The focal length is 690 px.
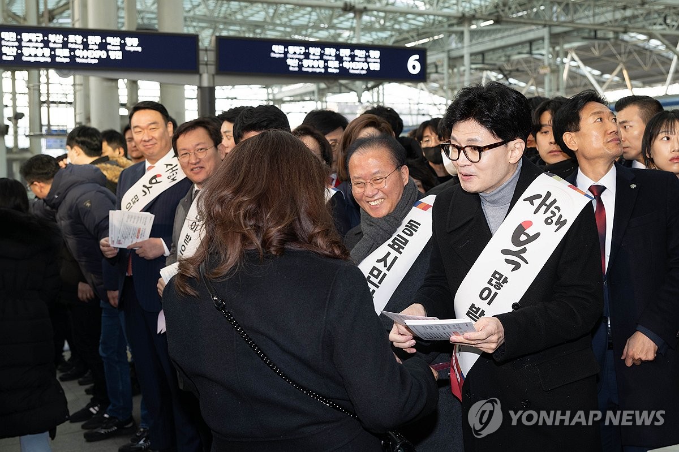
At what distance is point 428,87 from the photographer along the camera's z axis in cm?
3133

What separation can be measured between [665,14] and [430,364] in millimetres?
18521

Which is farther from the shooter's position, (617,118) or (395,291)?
(617,118)

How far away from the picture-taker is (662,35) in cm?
1967

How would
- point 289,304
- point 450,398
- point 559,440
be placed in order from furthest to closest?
point 450,398, point 559,440, point 289,304

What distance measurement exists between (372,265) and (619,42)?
2156cm

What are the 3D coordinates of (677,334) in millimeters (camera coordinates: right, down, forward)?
(1296, 414, 2656)

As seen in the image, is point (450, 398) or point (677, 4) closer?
point (450, 398)

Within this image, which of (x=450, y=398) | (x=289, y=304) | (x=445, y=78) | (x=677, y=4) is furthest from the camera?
(x=445, y=78)

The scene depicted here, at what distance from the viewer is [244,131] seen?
3400 mm

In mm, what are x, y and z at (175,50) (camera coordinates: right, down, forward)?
(-1603, -1710, 6758)

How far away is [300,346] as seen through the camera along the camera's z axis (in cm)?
160

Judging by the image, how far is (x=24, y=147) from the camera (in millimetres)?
14680

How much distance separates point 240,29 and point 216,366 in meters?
24.4

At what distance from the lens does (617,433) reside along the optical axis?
281 cm

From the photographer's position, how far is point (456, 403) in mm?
2596

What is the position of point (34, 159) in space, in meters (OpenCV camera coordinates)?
(-2.32, -0.50, 5.27)

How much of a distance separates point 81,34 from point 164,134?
356 centimetres

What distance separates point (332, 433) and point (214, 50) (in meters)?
5.76

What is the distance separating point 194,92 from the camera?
30141mm

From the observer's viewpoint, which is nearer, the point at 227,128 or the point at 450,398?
the point at 450,398

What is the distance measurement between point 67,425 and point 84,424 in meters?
0.20

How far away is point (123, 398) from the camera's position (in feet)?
15.7
